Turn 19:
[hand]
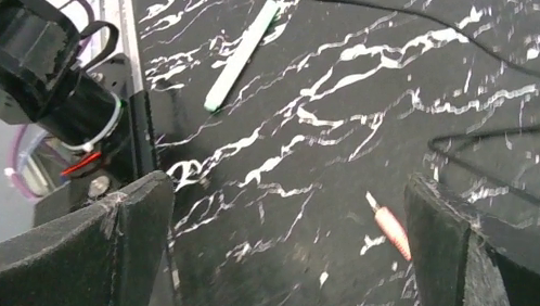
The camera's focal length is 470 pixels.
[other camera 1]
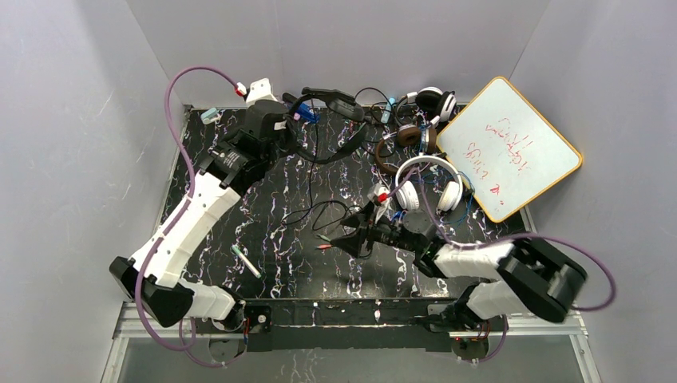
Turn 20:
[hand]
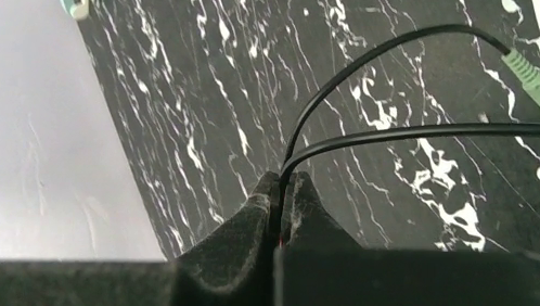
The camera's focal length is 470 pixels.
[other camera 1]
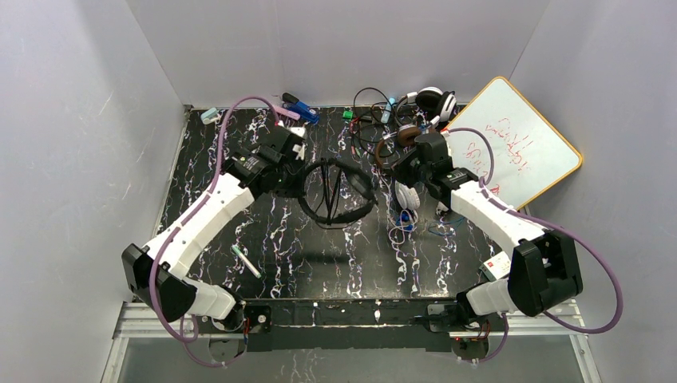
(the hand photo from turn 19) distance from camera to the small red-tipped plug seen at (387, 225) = 0.275 m
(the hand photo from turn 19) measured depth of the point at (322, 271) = 0.283 m
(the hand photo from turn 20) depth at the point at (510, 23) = 0.228 m
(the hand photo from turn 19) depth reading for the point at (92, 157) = 0.435 m
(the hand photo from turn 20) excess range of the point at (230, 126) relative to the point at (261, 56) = 0.082 m
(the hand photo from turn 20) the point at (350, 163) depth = 0.362 m
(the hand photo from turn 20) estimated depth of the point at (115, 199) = 0.813 m
